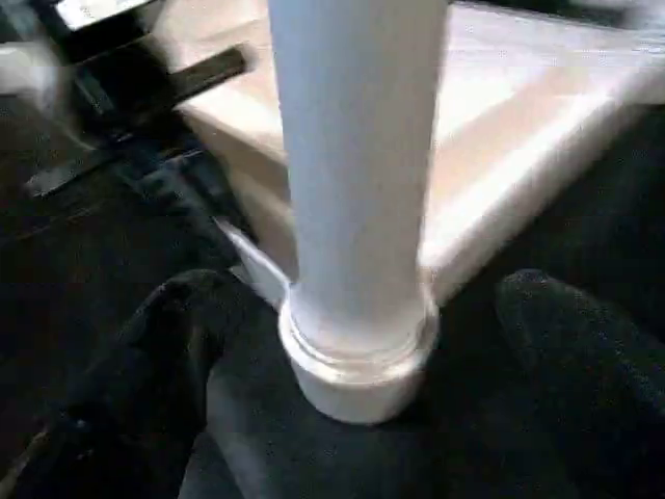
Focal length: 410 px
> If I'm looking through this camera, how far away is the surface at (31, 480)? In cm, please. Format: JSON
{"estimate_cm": 5.2}
